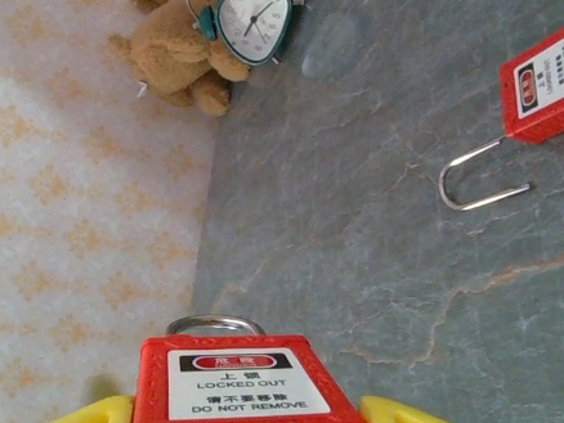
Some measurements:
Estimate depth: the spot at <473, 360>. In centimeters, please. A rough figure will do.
about 26 centimeters
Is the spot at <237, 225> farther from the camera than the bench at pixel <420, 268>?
yes
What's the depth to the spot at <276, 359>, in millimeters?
about 97 millimeters
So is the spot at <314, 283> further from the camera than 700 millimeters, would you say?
no
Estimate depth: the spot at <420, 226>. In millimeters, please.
about 316 millimeters
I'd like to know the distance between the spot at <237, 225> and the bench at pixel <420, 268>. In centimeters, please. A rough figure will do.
about 33 centimeters
